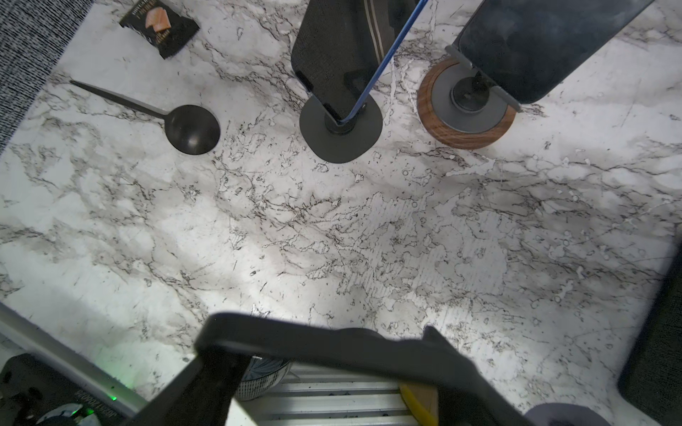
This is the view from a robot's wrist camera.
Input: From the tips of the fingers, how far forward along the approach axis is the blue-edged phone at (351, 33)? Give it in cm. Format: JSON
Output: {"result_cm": 12.6}
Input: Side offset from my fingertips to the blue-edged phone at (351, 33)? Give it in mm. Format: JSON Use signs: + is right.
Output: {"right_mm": 11}
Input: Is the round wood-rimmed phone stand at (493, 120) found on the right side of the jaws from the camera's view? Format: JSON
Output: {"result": true}
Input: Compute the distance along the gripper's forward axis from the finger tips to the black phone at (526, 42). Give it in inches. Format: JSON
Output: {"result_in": 5.0}
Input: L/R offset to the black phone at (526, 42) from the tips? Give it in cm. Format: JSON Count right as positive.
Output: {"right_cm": 12.8}
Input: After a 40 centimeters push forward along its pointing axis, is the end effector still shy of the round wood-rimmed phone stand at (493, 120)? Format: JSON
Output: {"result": false}
